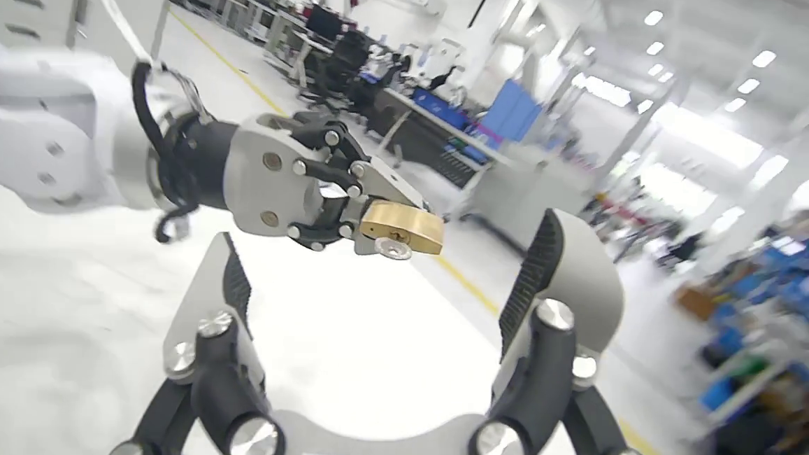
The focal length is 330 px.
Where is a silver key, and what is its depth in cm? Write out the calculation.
Location: (396, 247)
Edges: (374, 243), (411, 255)
Span in pixels = √((411 − 374)² + (255 − 243)²) = 39 px
Real span ≈ 2.5 cm
Distance = focal length × real span ÷ span in pixels = 330 × 2.5 ÷ 39 = 21.2 cm
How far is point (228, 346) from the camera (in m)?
0.093
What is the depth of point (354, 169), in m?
0.224
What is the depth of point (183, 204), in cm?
24.9
